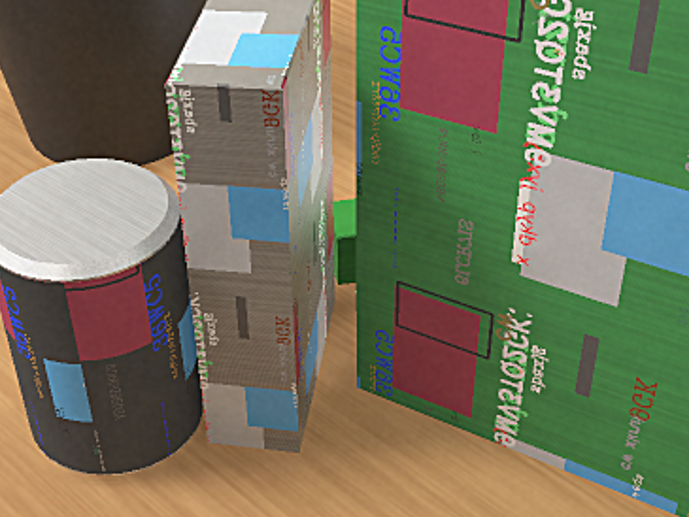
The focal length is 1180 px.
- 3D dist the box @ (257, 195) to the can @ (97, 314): 7.2 cm.
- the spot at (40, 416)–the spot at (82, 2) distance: 21.5 cm.
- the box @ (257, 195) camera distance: 40.3 cm.
